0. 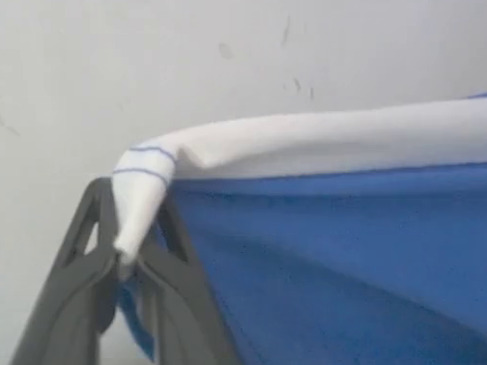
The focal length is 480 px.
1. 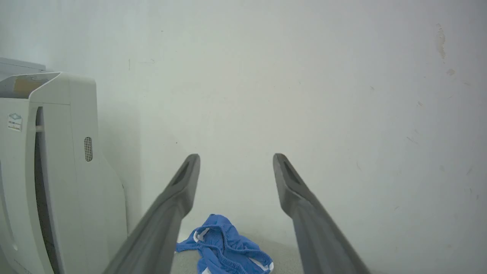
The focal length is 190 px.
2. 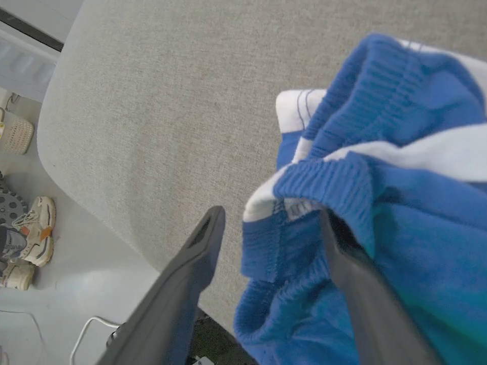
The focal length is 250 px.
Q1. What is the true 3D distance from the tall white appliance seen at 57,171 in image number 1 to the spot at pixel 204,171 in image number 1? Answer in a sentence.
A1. That's roughly 0.436m.

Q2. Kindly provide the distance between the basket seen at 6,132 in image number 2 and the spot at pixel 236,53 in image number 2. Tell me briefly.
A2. roughly 1.913m

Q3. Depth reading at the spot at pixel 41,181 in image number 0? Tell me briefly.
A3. Depth: 0.398m.

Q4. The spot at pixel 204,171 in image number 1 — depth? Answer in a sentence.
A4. It's about 0.715m away.

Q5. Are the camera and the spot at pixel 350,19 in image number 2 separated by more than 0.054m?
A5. Yes.

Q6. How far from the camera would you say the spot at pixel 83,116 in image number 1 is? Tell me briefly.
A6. 0.573m or so.

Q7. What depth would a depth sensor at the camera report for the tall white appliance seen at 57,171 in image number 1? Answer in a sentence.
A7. The camera is 0.521m from the tall white appliance seen at 57,171 in image number 1.

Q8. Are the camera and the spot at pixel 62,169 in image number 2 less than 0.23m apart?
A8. No.

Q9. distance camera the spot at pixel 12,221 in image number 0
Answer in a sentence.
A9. The camera is 0.407m from the spot at pixel 12,221 in image number 0.

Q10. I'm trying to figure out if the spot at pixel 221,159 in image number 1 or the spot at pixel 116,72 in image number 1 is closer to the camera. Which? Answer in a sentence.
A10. The closer one is the spot at pixel 221,159 in image number 1.

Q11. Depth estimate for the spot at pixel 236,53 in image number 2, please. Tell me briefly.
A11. Looks like 0.175m.

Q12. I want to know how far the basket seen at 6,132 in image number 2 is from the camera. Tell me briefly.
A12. 1.525m.

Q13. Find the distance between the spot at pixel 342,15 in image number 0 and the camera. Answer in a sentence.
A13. The depth is 0.428m.

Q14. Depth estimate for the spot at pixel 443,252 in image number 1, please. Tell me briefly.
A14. Depth: 0.473m.

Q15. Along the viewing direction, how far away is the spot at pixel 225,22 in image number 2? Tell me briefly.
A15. Maybe 0.187m.

